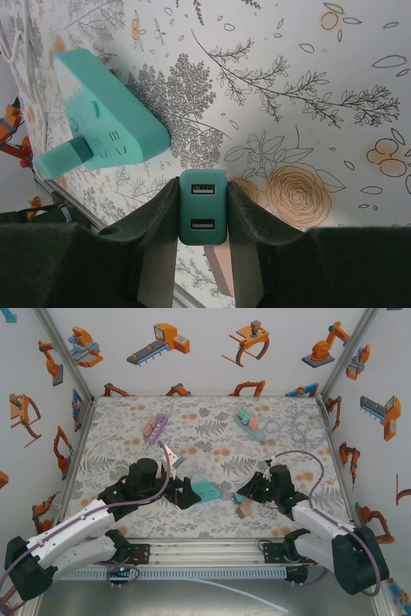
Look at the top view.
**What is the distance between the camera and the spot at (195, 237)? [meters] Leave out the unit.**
0.125

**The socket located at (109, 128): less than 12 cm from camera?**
No.

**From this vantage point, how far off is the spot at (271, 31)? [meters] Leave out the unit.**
0.134

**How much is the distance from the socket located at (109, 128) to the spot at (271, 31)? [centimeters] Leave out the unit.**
15.3

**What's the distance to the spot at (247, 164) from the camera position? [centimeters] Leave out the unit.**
16.7

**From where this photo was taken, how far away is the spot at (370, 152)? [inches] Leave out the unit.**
4.6

